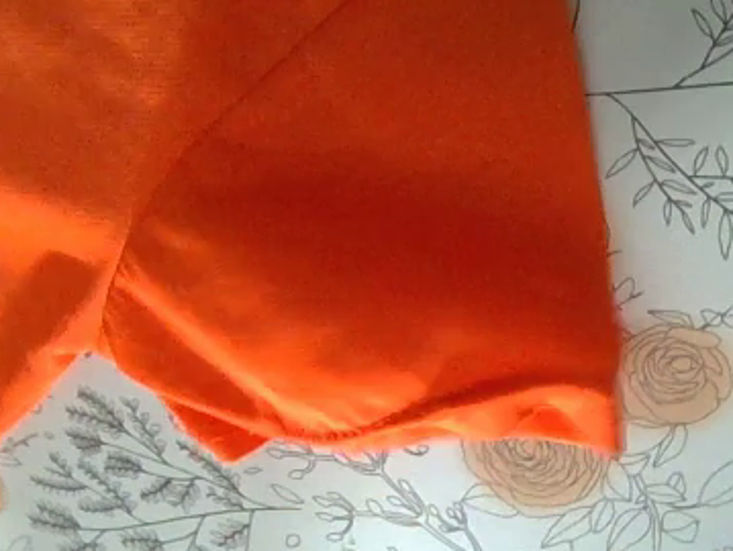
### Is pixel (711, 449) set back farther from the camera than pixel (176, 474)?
no

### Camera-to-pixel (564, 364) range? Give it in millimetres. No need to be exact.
about 180 millimetres

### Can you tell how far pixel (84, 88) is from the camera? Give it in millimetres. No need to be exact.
about 214 millimetres

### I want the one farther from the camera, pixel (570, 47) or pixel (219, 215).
pixel (219, 215)

